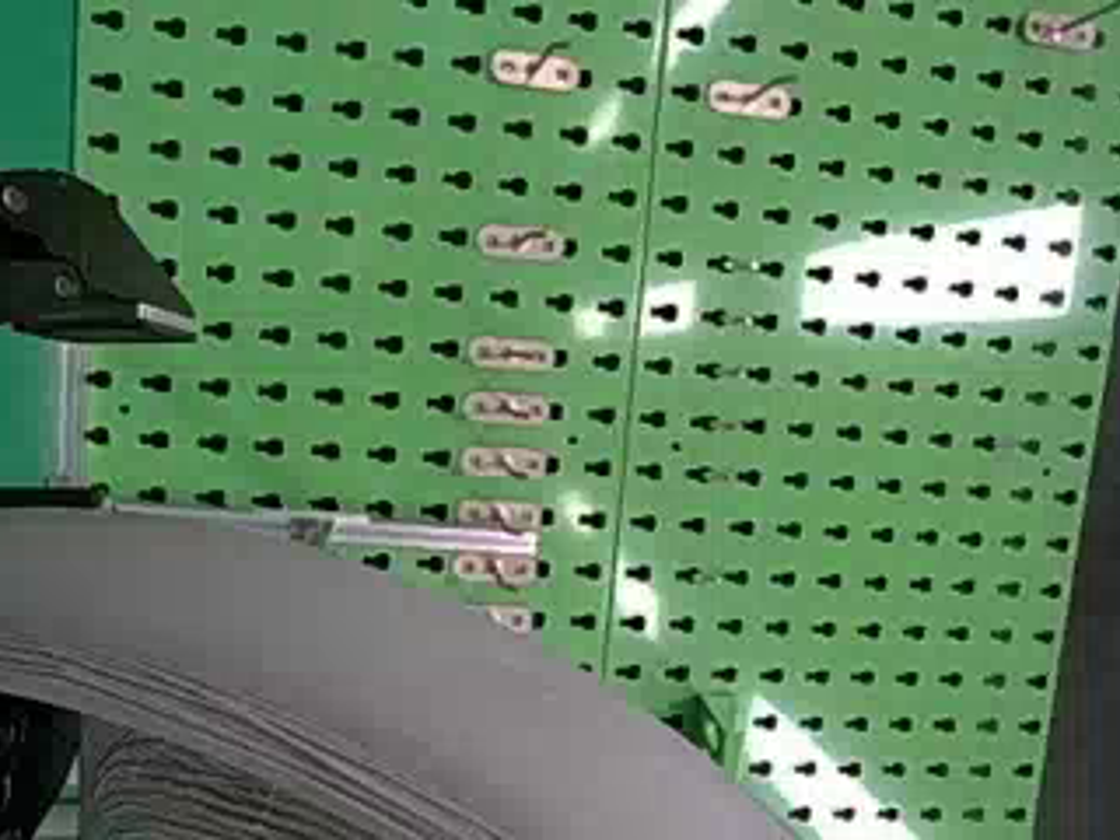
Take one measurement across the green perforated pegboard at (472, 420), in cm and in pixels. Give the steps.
Actual size ≈ 92.6 cm
Endpoints: (92, 420), (1093, 420)
Size in pixels = 1093 - 92 = 1001 px
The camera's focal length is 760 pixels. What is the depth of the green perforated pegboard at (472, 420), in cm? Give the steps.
Distance = focal length * actual size / size in pixels = 760 * 92.6 / 1001 = 70.3 cm
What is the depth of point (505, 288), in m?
0.653
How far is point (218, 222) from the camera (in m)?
0.621
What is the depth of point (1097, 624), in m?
0.848
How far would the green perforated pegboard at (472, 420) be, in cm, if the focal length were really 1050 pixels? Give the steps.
Distance = focal length * actual size / size in pixels = 1050 * 92.6 / 1001 = 97.1 cm
